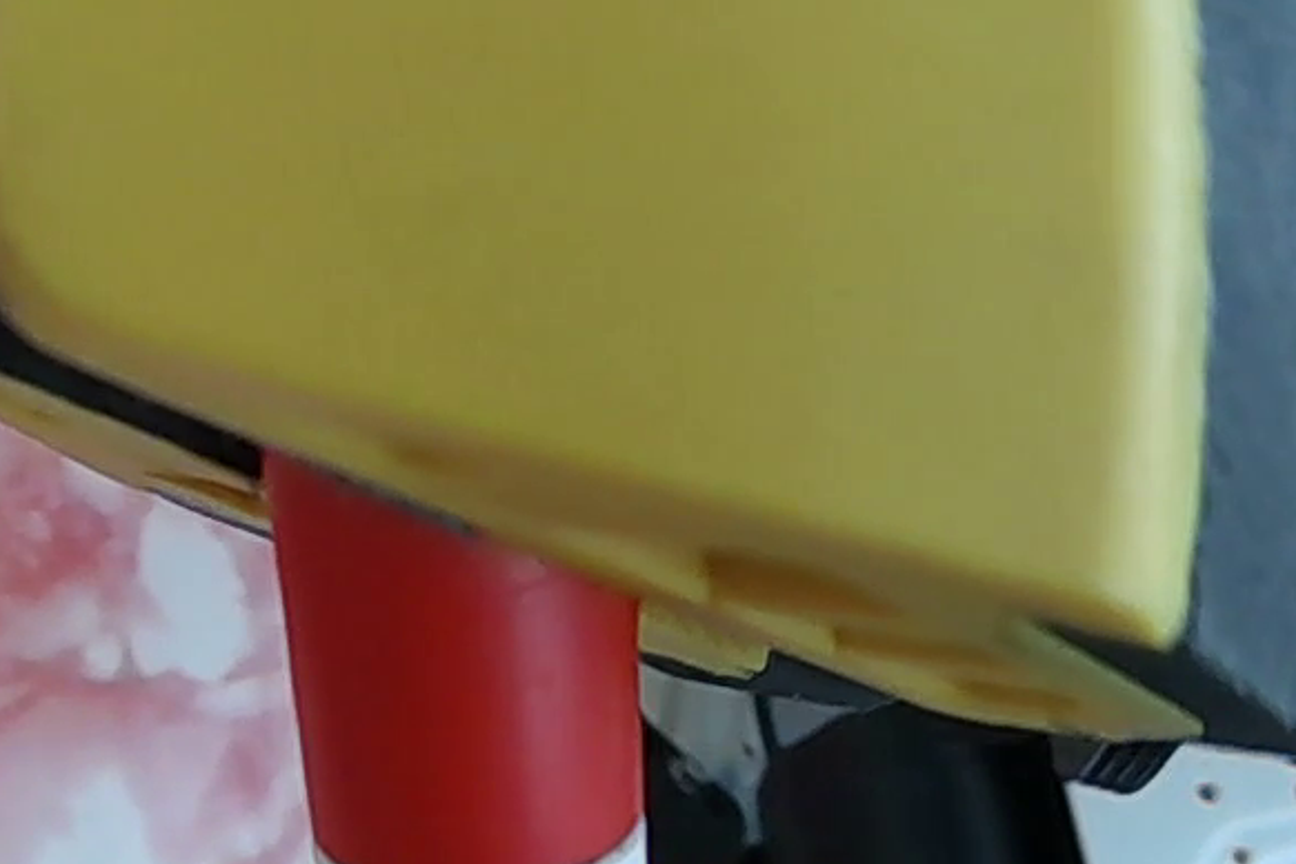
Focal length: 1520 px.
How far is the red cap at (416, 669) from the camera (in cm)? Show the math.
Physical size ≈ 1.5 cm
Edges: (292, 679), (637, 652)
Size in pixels = √((637 − 292)² + (679 − 652)²) = 346 px
Depth = focal length × physical size / size in pixels = 1520 × 1.5 / 346 = 6.6 cm
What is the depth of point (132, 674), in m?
0.354
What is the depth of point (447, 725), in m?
0.060
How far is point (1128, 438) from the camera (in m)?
0.042
